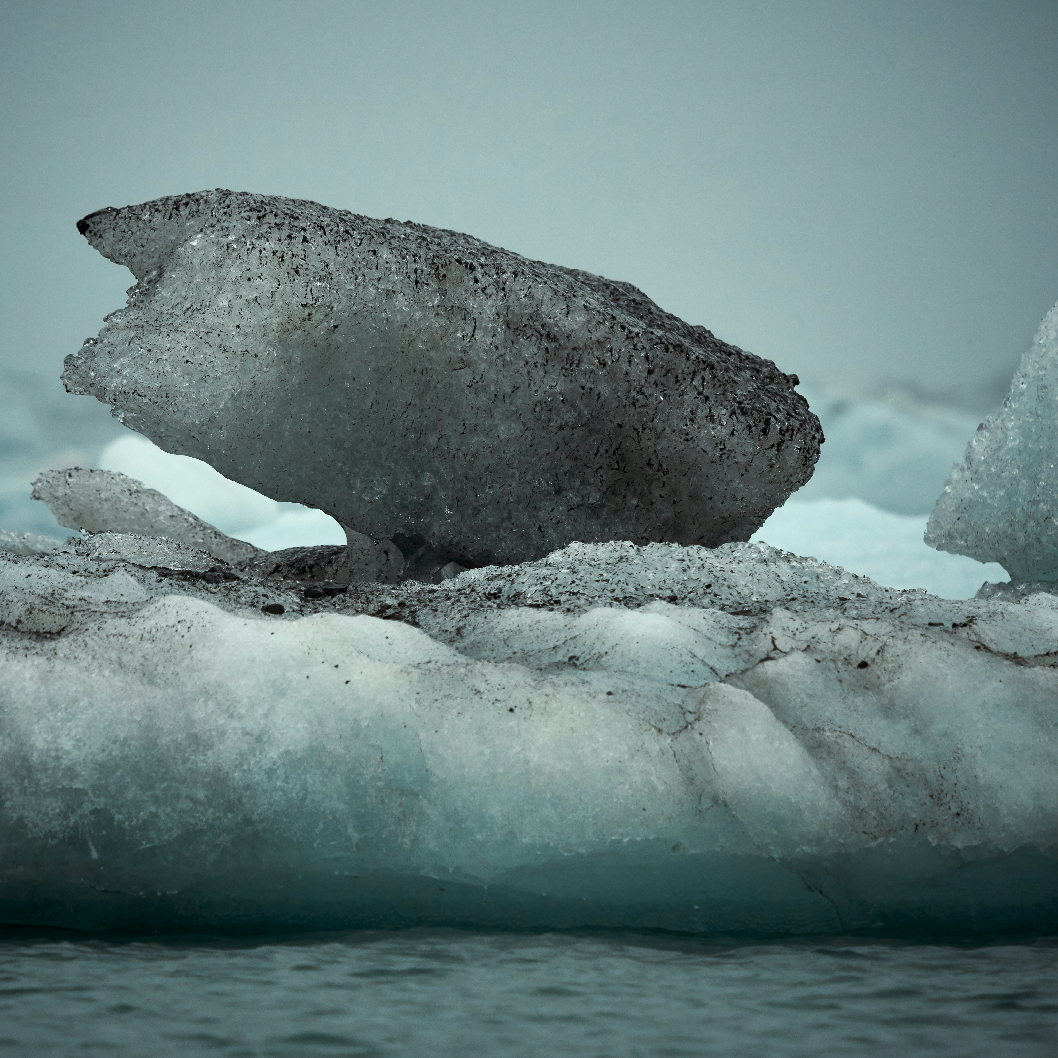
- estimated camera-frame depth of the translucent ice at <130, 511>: 16.0 ft
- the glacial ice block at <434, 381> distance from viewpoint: 12.1 ft
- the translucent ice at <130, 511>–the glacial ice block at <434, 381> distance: 5.2 ft
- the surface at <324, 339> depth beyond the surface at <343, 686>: 3.4 ft
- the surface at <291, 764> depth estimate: 8.1 ft
